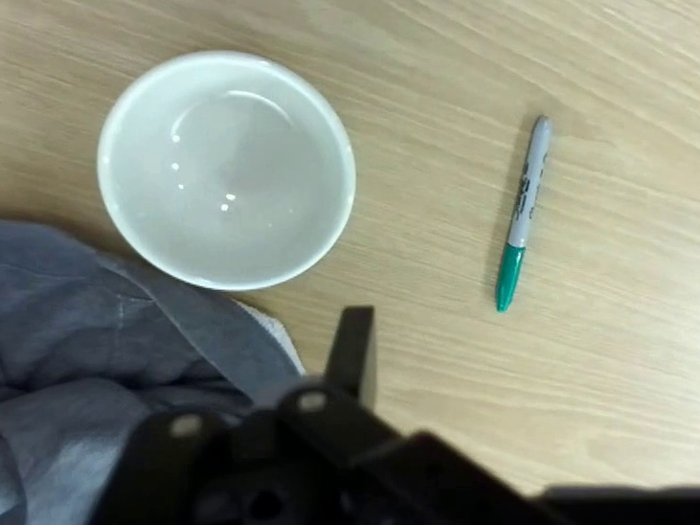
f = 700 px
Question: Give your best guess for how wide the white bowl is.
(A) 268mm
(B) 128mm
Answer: (B)

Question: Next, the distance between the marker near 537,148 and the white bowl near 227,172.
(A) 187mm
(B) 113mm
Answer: (A)

